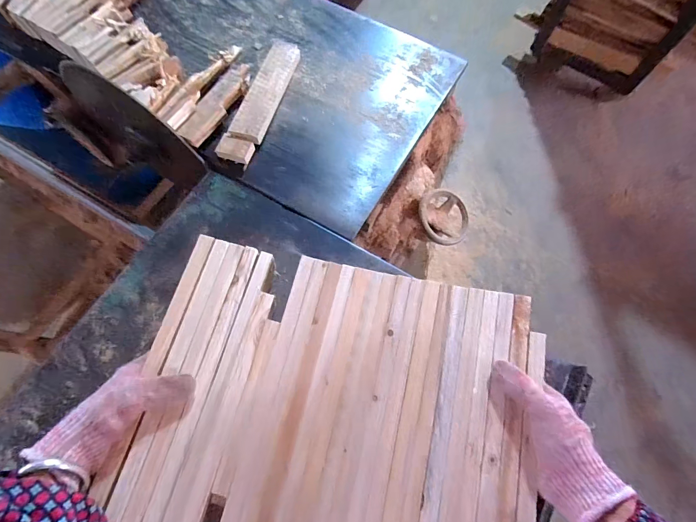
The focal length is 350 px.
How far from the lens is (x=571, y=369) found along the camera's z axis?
0.432 meters

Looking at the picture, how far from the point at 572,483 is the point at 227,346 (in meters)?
0.355

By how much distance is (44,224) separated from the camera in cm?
117.2

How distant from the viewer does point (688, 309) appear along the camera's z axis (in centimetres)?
129.4

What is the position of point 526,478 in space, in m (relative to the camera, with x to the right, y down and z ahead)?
(0.174, 0.211, 0.336)

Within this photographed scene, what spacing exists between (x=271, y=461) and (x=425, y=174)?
0.489m

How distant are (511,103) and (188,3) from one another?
4.105 ft

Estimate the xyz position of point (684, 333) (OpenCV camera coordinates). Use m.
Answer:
(1.237, 0.265, 1.273)

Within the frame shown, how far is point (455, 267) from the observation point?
1282 mm

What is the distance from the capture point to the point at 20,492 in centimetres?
26.3

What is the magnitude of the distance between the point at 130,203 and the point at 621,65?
1.702m

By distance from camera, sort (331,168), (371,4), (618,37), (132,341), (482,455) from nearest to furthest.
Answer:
1. (482,455)
2. (132,341)
3. (331,168)
4. (618,37)
5. (371,4)

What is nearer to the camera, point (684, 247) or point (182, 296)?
point (182, 296)

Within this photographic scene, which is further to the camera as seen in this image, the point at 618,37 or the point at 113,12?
the point at 618,37

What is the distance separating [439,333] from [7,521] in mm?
392

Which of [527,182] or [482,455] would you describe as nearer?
[482,455]

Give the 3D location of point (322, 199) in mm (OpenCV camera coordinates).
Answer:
(-38, -91, 515)

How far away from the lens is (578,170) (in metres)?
1.443

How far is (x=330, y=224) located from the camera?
0.500 metres

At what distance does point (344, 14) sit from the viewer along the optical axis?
64.5 centimetres

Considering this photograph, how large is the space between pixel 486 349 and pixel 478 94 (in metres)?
1.388

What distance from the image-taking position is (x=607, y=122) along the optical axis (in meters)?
1.361

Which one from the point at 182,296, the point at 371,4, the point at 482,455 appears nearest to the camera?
the point at 482,455
